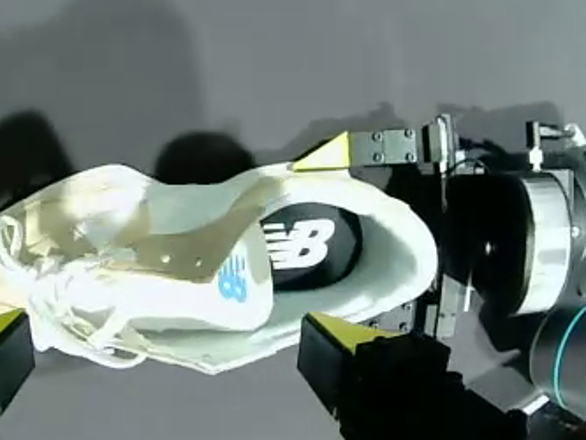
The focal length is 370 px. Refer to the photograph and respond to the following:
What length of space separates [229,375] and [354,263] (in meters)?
0.139

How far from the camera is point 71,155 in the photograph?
21.7cm

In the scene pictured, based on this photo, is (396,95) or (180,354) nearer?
(180,354)

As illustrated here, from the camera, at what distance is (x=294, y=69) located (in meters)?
0.248

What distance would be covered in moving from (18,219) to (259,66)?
0.605 ft

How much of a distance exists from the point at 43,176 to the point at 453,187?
0.269 m

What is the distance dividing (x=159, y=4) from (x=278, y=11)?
85 mm

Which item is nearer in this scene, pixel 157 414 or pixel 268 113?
pixel 268 113

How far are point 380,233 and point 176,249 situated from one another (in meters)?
0.104

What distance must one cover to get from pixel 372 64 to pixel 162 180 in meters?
0.178

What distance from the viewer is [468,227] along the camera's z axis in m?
0.202

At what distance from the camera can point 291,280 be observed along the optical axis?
0.756 feet

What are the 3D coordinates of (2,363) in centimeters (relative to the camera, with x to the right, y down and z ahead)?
(-6.7, 3.8, 6.5)

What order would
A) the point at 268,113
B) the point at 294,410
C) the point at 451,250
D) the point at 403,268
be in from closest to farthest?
the point at 403,268 → the point at 451,250 → the point at 268,113 → the point at 294,410

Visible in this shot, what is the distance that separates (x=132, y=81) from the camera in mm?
219

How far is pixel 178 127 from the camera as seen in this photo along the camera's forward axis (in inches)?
9.21

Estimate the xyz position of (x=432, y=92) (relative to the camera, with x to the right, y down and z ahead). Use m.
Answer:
(0.121, -0.099, 0.283)

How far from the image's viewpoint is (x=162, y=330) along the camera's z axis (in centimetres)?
17.1

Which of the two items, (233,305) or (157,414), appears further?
(157,414)

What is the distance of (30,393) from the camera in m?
0.241

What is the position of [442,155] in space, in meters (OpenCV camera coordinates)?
(0.091, -0.035, 0.209)

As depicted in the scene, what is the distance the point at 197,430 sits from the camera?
28.8cm

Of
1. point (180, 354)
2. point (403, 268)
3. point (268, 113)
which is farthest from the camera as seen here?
point (268, 113)
